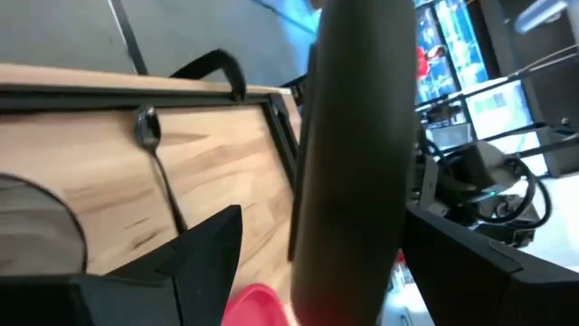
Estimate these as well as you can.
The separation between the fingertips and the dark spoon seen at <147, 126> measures 30.3 cm.
